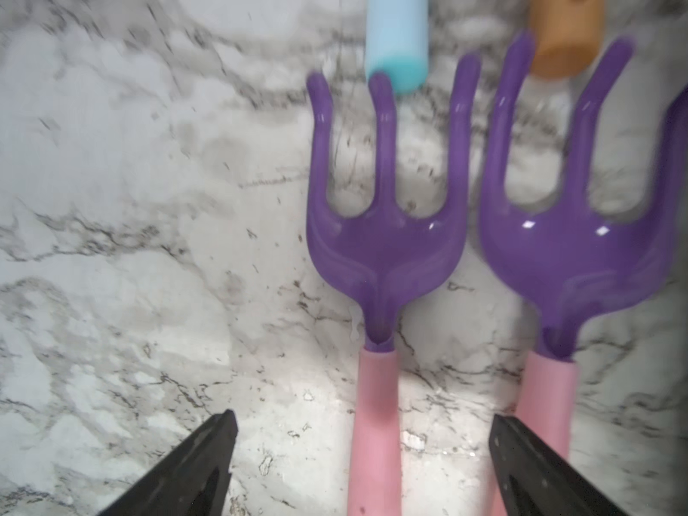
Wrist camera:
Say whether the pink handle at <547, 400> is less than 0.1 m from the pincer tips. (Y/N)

Y

